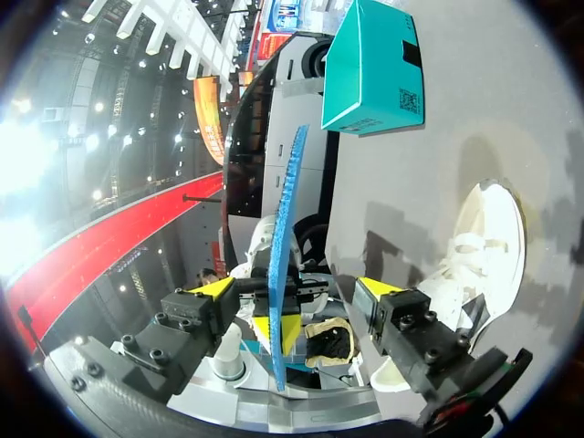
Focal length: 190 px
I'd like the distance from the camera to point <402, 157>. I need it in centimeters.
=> 36.9 centimeters
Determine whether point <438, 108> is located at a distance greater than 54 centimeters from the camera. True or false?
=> false
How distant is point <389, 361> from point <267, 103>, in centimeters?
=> 277.3 centimeters
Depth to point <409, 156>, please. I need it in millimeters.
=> 344 millimeters
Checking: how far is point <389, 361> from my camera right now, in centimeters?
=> 18.0 centimeters
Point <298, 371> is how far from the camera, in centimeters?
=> 86.0 centimeters
